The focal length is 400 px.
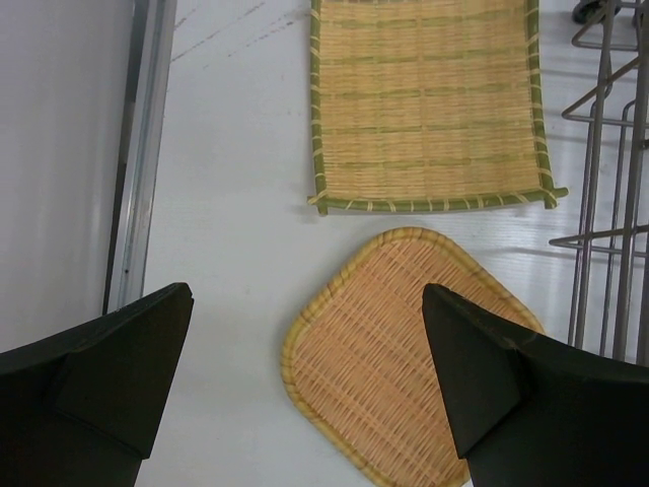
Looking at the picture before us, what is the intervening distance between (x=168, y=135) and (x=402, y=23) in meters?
0.250

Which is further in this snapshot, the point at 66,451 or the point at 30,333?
the point at 30,333

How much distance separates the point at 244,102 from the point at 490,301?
11.59 inches

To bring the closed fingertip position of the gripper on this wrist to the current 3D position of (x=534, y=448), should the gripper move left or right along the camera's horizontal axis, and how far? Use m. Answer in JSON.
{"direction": "right", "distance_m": 0.045}

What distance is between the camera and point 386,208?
0.355 m

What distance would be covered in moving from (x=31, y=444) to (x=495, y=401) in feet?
0.298

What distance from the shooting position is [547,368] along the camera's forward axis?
6.9 cm

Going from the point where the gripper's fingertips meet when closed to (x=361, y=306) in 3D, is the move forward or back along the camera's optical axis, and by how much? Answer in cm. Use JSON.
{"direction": "forward", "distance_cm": 20.4}

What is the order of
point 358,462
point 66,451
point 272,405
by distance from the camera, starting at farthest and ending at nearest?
point 272,405
point 358,462
point 66,451

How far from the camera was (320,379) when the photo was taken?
0.349m

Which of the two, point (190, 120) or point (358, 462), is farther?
point (190, 120)

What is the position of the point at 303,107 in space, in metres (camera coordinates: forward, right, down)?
(0.382, -0.022, -0.137)

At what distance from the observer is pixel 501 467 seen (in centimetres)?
8.7

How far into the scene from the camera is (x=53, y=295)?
1.304 ft

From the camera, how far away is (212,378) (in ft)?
1.212

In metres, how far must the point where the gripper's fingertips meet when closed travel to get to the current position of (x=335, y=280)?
0.194

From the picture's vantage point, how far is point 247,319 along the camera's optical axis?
37.1cm

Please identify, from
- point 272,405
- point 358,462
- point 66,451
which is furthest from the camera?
point 272,405

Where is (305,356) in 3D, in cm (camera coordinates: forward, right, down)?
(34.8, -1.8, 9.4)

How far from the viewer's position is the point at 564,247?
326 millimetres

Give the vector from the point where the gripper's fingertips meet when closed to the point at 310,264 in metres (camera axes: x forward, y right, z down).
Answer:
(0.222, -0.009, -0.002)

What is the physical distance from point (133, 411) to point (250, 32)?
38.7 centimetres

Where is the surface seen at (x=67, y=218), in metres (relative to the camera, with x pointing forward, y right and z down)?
(0.407, -0.268, -0.032)

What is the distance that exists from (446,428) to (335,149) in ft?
0.879

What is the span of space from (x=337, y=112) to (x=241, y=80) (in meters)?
0.101

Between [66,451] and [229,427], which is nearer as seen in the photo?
[66,451]

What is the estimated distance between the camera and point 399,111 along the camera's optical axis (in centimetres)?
37.1
